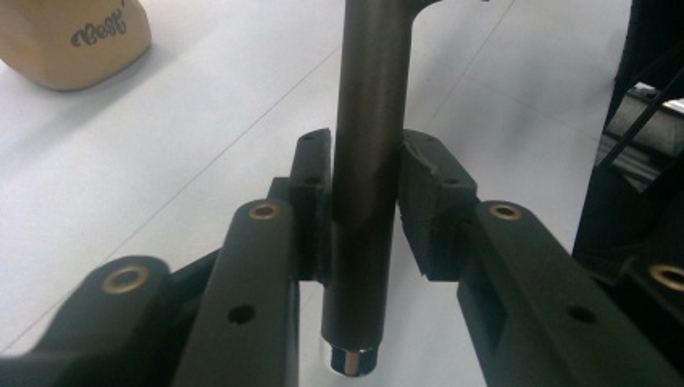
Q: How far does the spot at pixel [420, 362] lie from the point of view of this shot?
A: 16.1cm
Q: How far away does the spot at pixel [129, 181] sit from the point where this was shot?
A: 19.3cm
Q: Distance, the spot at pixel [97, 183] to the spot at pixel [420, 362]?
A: 19.2cm
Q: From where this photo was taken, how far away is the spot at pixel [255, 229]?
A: 7.4cm
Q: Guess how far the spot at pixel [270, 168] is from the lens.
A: 20.7cm
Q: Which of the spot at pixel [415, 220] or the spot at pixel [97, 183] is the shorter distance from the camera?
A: the spot at pixel [415, 220]
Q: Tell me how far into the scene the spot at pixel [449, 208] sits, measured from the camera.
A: 8.4cm
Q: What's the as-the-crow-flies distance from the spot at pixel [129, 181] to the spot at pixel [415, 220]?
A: 16.9cm
